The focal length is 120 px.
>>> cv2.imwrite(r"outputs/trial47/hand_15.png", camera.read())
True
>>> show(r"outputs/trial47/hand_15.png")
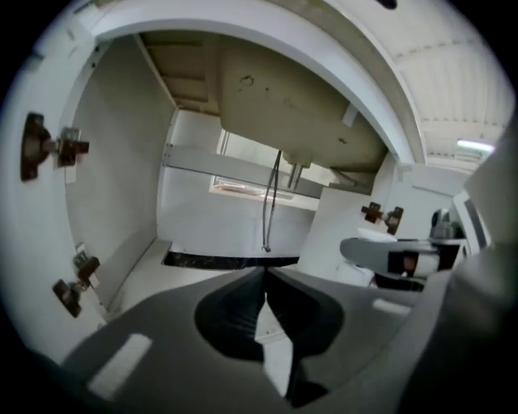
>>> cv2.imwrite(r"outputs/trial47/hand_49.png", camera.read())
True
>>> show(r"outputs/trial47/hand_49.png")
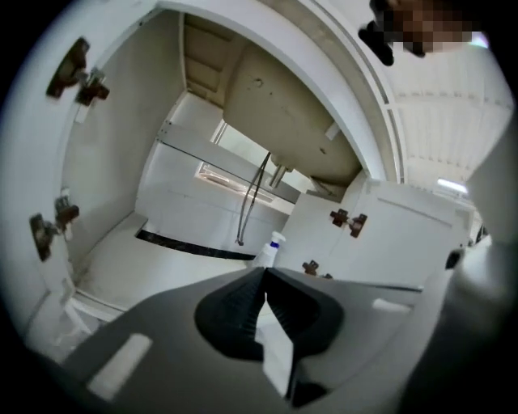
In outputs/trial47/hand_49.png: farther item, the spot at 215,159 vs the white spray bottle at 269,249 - the spot at 215,159
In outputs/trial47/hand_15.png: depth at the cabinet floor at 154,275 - 26 centimeters
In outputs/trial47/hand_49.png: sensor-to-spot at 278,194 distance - 65 centimeters
